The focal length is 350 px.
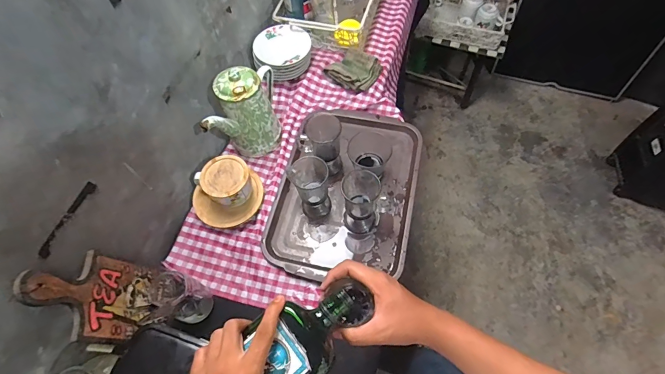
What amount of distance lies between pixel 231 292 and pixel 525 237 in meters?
1.307

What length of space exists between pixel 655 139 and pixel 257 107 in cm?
151.8

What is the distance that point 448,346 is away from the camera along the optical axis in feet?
1.295

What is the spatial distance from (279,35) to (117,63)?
1.622 feet

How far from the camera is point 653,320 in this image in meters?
1.358

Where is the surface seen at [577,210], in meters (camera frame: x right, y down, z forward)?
(1.106, 0.107, 1.599)

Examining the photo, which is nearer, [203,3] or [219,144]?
[203,3]

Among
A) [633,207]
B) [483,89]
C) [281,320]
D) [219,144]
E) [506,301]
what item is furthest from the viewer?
[483,89]

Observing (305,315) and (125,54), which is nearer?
(305,315)

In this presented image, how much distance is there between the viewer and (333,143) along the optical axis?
773 millimetres

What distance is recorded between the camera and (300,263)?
75.3 centimetres

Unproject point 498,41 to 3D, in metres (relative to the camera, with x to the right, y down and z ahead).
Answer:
(0.685, -0.598, 1.456)

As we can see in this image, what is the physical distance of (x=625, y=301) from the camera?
4.579 feet

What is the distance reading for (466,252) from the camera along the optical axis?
149.5 centimetres

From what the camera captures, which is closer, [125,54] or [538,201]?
[125,54]

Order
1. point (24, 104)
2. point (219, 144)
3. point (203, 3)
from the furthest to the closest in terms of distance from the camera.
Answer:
point (219, 144), point (203, 3), point (24, 104)

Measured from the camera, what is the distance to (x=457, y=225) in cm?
156.4

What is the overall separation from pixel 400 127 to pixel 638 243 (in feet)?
4.466

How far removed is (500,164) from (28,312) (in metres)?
1.773

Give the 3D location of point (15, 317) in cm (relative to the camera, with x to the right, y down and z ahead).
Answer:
(-44.5, 18.3, 49.7)

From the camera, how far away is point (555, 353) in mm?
1290

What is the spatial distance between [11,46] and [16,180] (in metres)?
0.164

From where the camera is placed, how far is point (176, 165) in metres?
0.775
